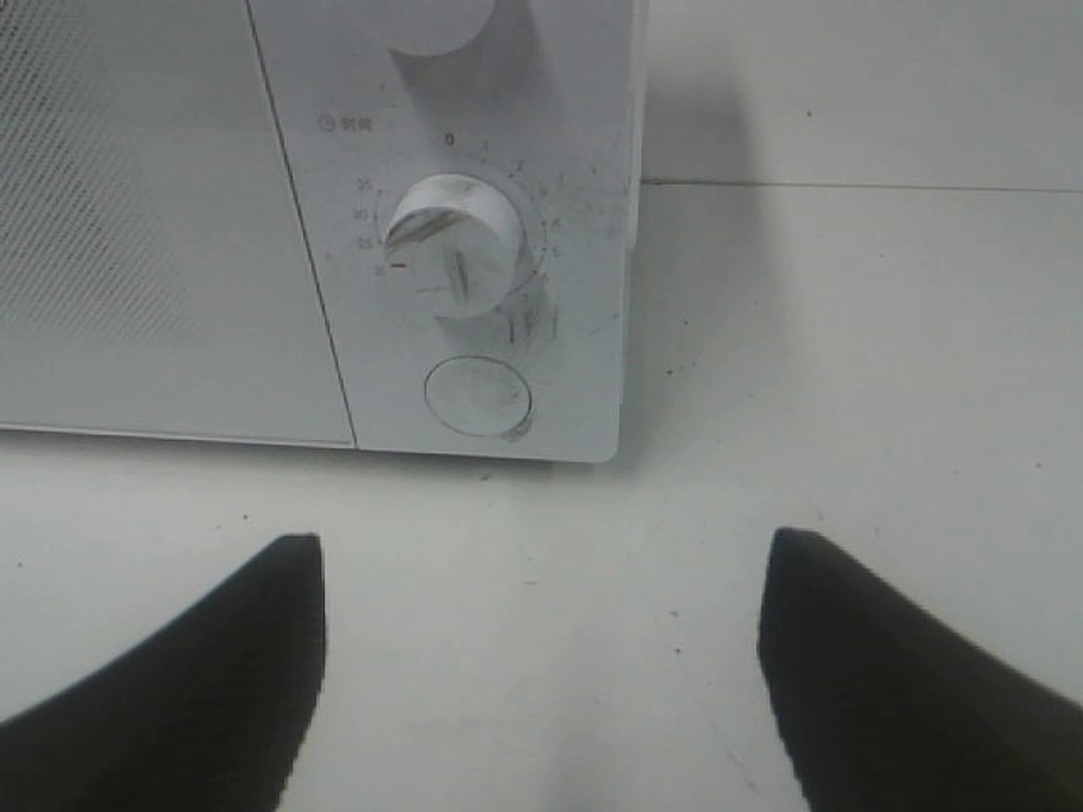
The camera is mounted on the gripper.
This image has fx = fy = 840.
Taking depth into account, the round button @ 476,396 and the microwave @ 335,224 are 7.3 centimeters apart.
